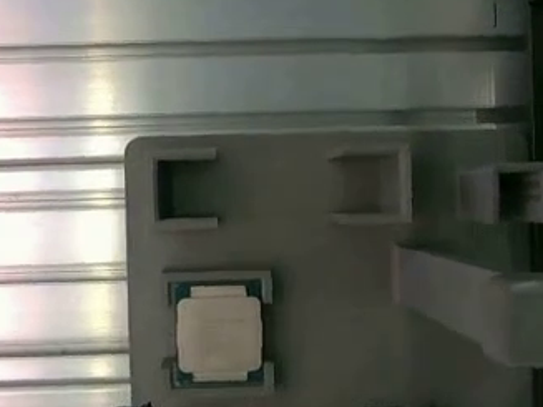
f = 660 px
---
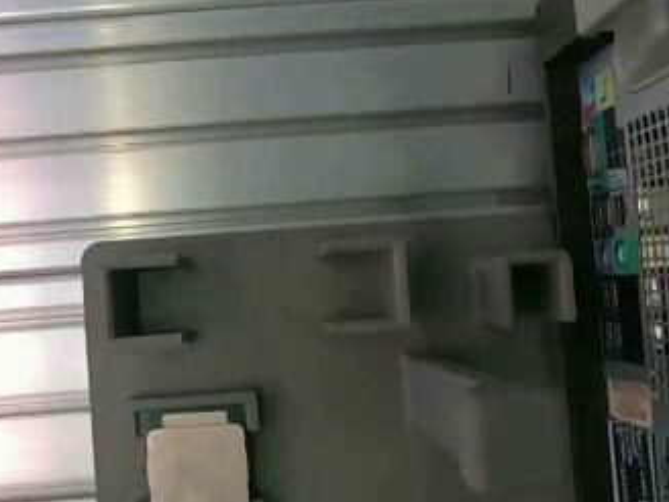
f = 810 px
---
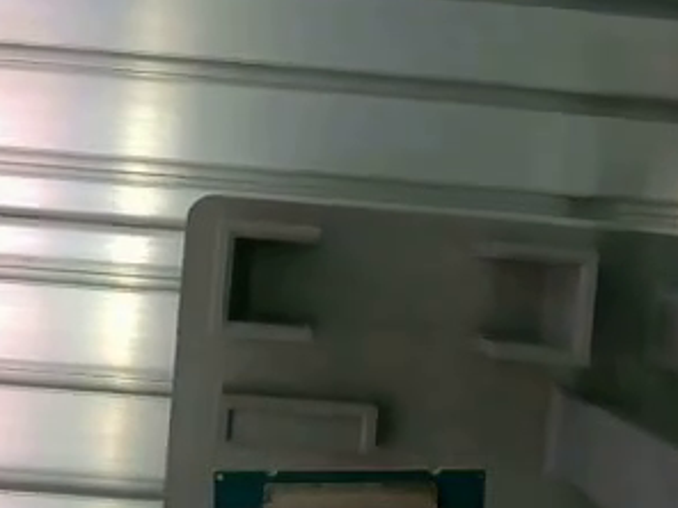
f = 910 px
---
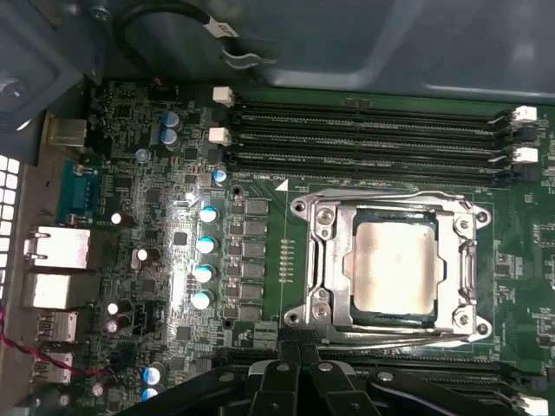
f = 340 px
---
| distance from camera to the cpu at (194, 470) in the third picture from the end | 343 mm |
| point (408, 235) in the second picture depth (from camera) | 374 mm |
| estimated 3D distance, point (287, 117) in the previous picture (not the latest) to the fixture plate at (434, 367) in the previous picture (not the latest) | 108 mm |
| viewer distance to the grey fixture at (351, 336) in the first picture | 357 mm |
